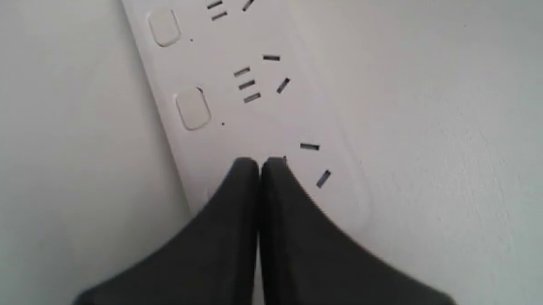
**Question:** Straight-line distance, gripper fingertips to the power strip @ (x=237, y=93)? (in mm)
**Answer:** I'd put it at 80 millimeters.

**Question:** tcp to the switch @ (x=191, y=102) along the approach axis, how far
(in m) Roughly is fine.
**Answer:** About 0.08 meters.

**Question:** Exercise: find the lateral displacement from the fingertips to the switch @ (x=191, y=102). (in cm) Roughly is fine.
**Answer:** 3 centimeters left or so.

